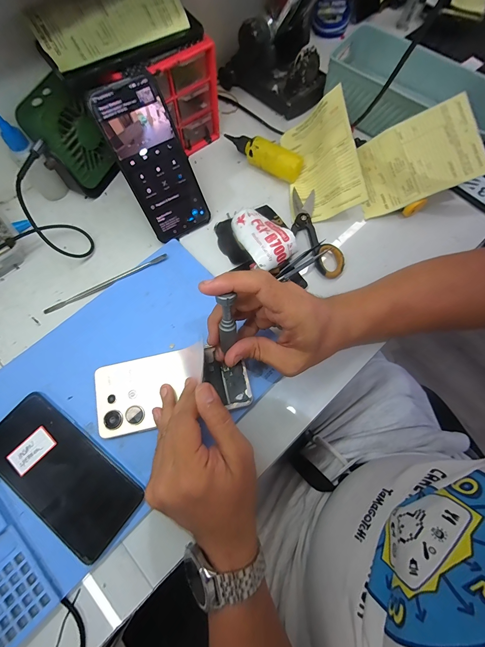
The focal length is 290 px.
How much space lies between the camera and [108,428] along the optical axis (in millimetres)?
294

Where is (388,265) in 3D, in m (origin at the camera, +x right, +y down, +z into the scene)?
(0.196, -0.078, 0.384)

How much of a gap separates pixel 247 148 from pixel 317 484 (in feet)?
1.613

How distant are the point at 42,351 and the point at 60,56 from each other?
31.3 cm

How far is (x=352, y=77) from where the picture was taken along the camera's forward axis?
40.5cm

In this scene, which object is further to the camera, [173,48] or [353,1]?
[353,1]

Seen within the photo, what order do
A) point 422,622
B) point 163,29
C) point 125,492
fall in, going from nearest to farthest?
point 422,622 → point 125,492 → point 163,29

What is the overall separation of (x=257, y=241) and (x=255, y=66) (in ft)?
0.974

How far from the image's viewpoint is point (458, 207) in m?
0.414

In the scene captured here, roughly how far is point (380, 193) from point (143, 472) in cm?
45.5

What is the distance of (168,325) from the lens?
34.1 centimetres

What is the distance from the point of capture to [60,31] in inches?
11.41

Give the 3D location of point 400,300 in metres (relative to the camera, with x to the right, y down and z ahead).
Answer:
(0.163, -0.024, 0.296)

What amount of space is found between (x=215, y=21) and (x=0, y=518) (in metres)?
0.669

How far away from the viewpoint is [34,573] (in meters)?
0.255

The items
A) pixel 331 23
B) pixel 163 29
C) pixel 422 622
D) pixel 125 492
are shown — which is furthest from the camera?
pixel 331 23

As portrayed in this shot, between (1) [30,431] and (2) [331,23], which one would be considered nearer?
(1) [30,431]

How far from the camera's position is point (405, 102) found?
1.275ft

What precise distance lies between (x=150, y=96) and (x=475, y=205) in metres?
0.458

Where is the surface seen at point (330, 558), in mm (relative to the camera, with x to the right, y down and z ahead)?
(98, 261, 319)

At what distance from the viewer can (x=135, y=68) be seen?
31.8 centimetres

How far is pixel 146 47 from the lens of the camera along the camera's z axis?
313mm
